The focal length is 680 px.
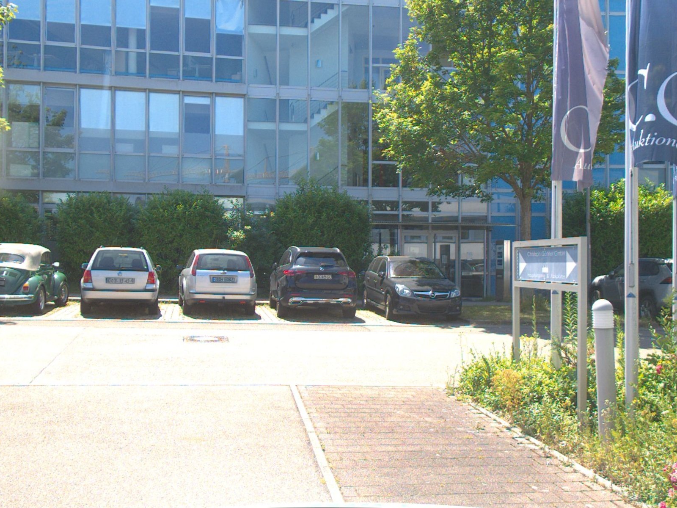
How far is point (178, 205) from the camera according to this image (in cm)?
2136

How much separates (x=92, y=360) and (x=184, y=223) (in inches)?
465

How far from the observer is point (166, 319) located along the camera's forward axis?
577 inches

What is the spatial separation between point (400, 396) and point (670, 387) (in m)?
2.79

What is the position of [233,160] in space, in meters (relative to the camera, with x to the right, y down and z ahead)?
(-3.93, -3.36, 25.57)

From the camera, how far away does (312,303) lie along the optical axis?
15670 mm

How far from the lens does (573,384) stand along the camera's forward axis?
6674 mm

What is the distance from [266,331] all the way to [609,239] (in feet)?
48.0

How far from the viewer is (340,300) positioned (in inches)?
622

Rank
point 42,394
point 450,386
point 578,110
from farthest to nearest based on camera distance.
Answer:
point 450,386 > point 578,110 > point 42,394

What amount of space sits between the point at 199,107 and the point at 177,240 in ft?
24.9

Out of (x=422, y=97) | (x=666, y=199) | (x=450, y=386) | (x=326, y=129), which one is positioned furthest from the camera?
(x=326, y=129)

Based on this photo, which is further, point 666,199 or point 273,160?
point 273,160

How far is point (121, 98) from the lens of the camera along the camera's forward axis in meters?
24.7

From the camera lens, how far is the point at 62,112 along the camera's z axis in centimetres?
2609

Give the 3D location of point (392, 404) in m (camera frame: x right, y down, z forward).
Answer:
(0.56, 1.51, 7.23)

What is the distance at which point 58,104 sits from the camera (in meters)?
25.2

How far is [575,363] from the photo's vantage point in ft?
25.0

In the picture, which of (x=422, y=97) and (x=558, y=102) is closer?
(x=558, y=102)

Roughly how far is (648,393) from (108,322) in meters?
10.5

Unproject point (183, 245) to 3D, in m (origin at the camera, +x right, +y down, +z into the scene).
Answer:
(-4.78, -0.26, 21.03)

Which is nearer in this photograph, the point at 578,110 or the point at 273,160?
the point at 578,110

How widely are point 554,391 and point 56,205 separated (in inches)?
848
